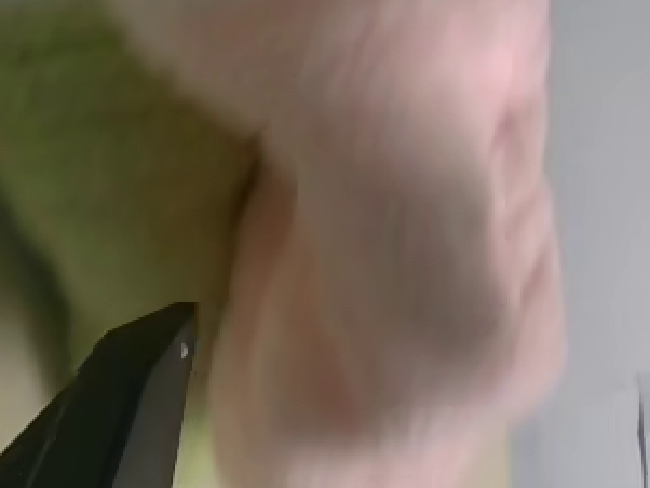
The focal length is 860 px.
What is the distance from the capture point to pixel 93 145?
0.148 m

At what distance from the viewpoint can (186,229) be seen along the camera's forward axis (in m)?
0.154

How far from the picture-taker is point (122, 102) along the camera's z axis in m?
0.147

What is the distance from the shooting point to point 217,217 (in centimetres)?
15.4

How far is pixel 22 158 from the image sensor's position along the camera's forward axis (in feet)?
0.488

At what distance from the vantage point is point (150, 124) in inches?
5.81

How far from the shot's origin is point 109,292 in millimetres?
158

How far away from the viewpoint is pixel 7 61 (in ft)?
0.470

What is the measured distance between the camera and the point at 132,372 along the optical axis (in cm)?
10.0
